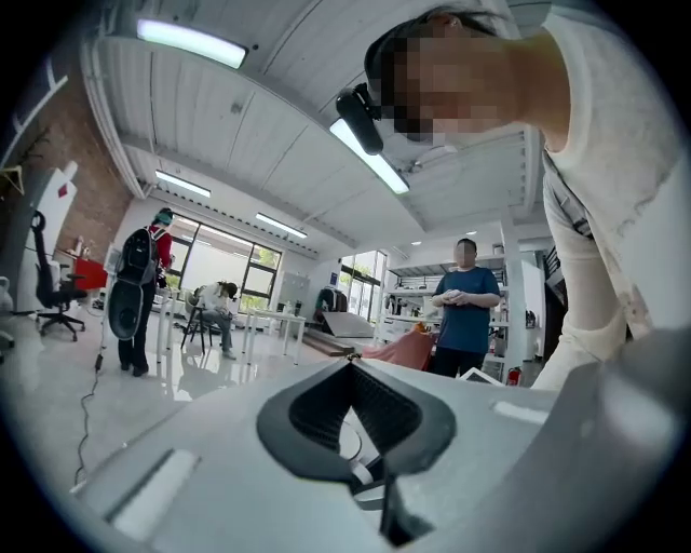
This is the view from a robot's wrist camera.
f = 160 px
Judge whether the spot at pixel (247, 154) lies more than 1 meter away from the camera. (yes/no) yes
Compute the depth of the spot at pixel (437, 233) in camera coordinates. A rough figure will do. 2.8 meters
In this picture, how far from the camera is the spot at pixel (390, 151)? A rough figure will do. 1.7 meters
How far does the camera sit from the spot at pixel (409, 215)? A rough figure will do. 2.5 meters
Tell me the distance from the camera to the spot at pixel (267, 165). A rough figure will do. 2.1 meters
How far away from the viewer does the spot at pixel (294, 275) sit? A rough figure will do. 4.6 meters
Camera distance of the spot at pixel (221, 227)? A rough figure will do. 3.8 meters
